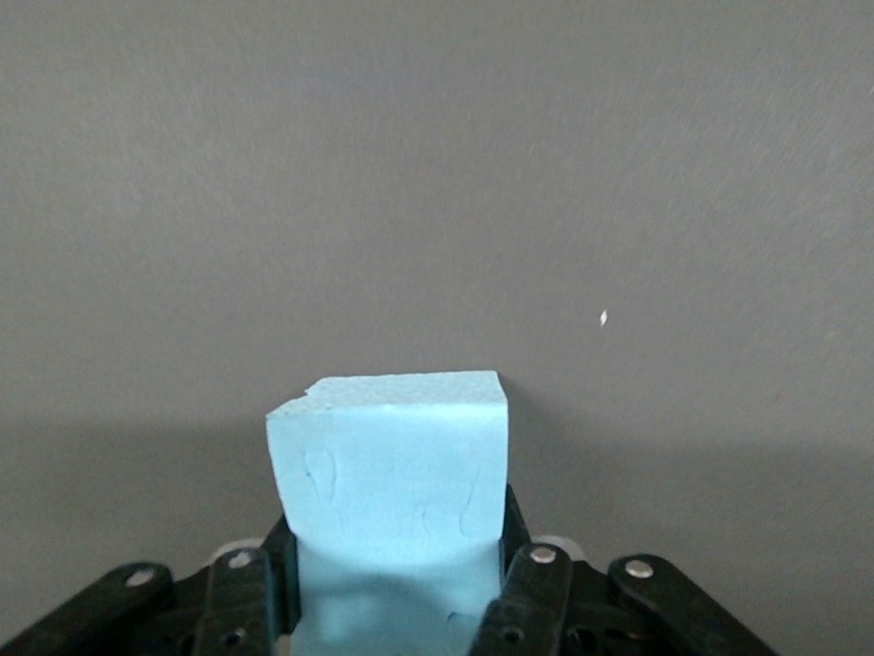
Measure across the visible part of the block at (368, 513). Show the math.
True size ≈ 5.3 cm
Opposite edges: (286, 513), (503, 513)
Apparent size = 503 - 286 = 217 px
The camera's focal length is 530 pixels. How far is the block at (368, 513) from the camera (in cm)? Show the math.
Depth = focal length × true size / apparent size = 530 × 5.3 / 217 = 12.9 cm
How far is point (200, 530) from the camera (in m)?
0.19
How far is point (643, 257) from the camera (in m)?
0.17
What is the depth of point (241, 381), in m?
0.18
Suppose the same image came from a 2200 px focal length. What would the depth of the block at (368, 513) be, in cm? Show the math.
Depth = focal length × true size / apparent size = 2200 × 5.3 / 217 = 53.7 cm
